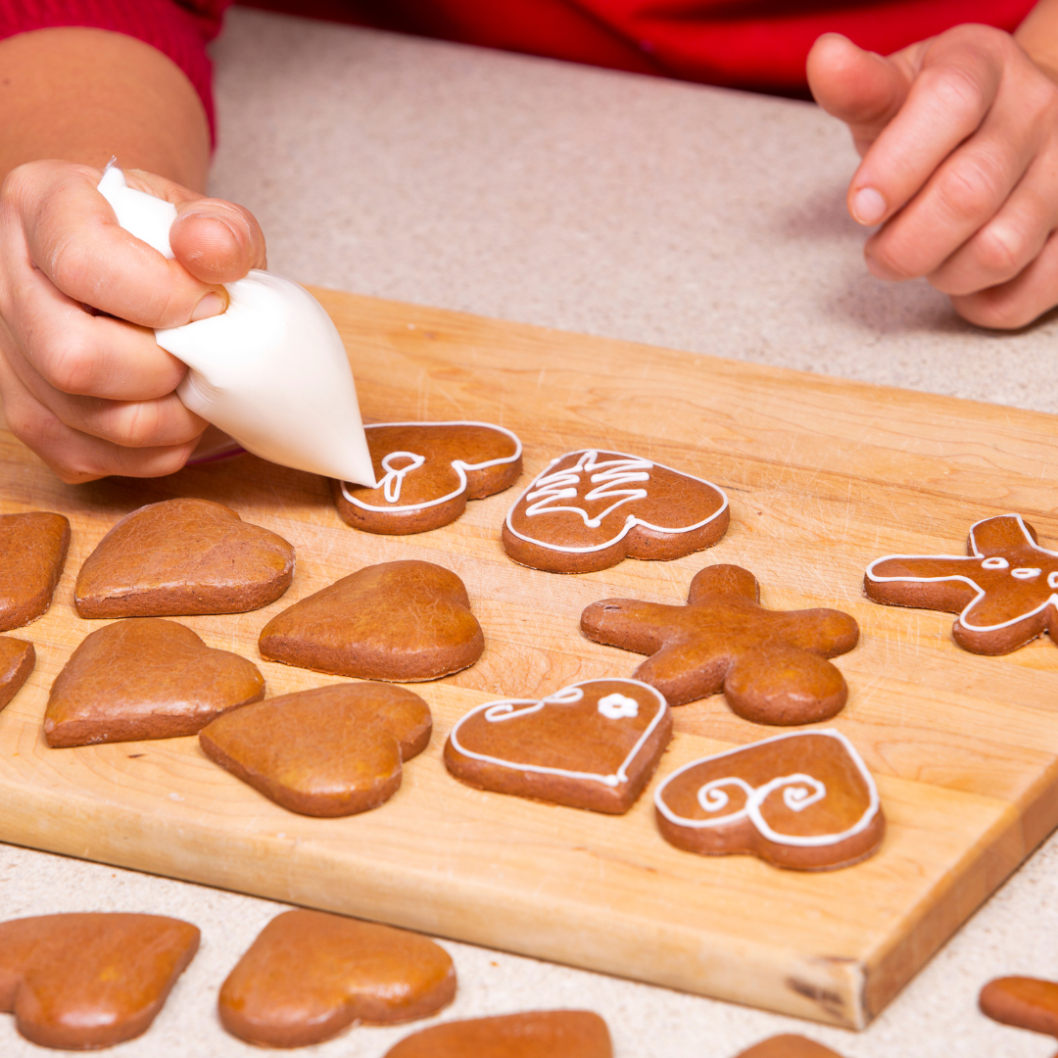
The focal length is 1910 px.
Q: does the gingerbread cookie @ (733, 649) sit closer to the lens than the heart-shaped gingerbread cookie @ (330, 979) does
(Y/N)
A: N.
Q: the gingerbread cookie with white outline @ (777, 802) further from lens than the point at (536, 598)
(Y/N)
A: N.
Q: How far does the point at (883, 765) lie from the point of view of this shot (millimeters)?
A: Roughly 552 mm.
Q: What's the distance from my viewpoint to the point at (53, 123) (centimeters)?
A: That's 75.9 cm.
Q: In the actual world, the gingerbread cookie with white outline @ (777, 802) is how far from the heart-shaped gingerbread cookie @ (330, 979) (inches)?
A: 5.1 in
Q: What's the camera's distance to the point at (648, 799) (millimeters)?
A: The point at (648, 799) sits about 544 mm away.
